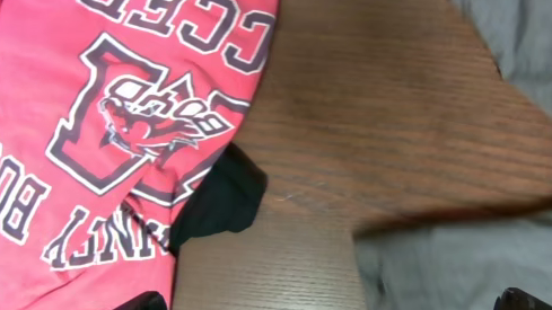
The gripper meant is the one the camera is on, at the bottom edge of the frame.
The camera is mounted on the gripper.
Operator: What's the remaining forward stroke to the red T-shirt at (116,60)? In centimeters, please. Round it.
Robot: around 20 cm
Operator: Operator question: how far should I jog the arm left/right and up/down to center on the red T-shirt at (116,60)? In centimeters, please. Round it.
Robot: 15 cm to the left, 4 cm up
